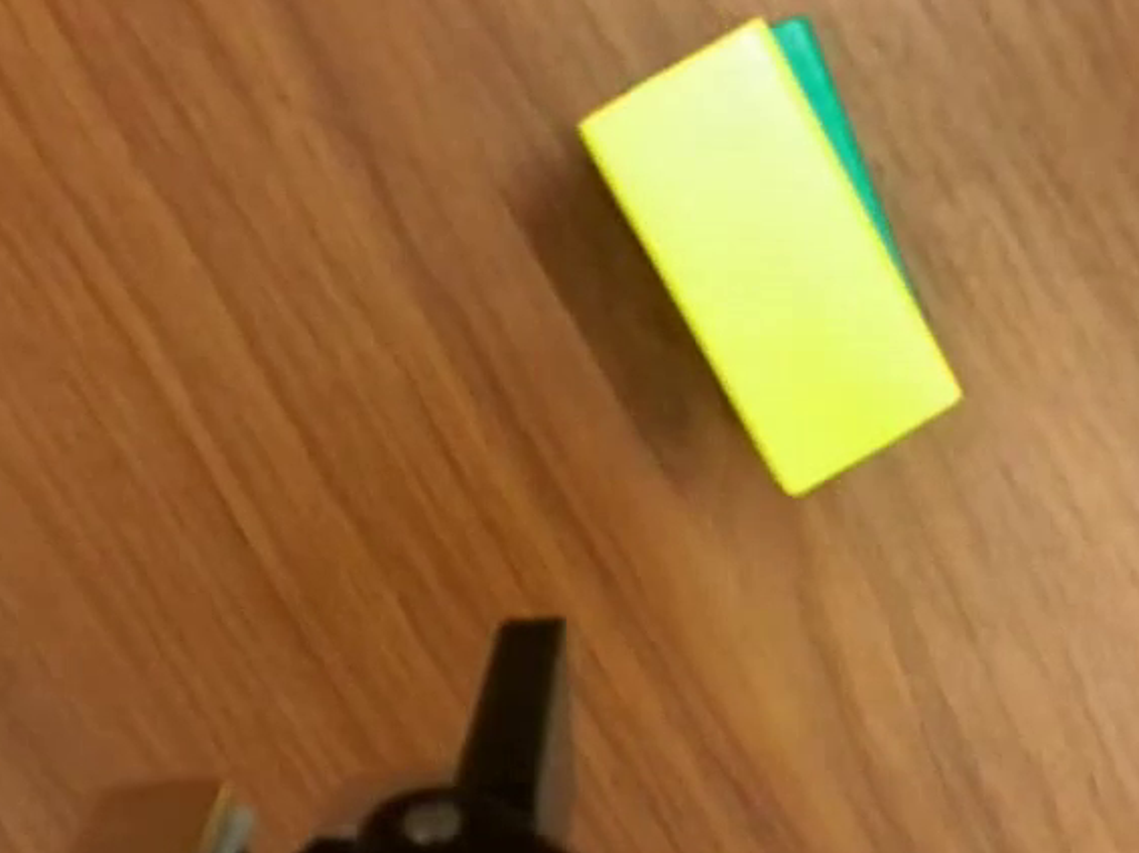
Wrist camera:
The range from the camera to the yellow block located at (704, 140) is 0.197m.
Judging from the image, the yellow block located at (704, 140) is about 0.058m long.
The yellow block located at (704, 140) is roughly 0.028m across.
